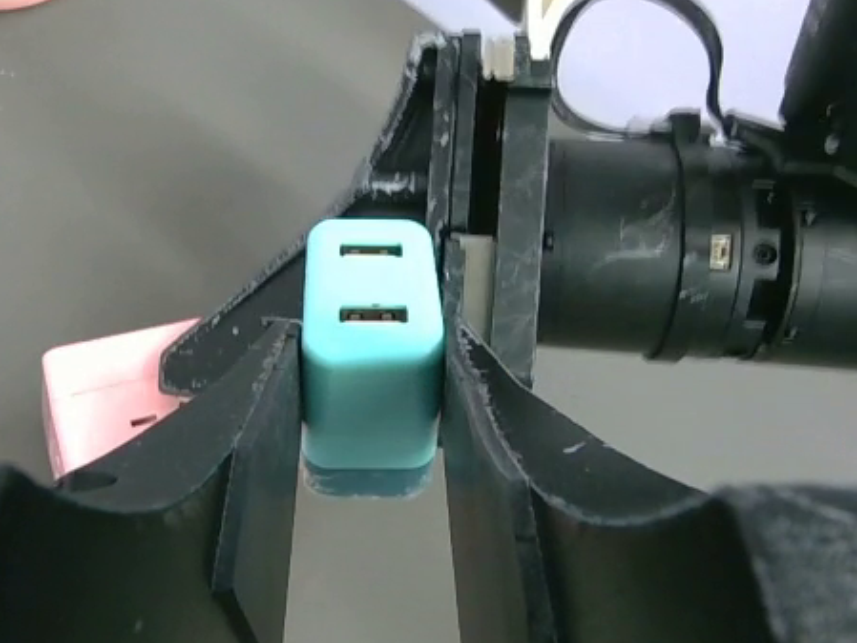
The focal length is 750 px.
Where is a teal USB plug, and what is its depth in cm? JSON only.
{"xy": [371, 300], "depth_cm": 13.1}
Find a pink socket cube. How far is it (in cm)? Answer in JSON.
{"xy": [104, 395], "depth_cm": 21.1}
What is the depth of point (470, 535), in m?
0.105
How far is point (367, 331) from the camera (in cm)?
12.8
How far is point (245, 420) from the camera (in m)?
0.094
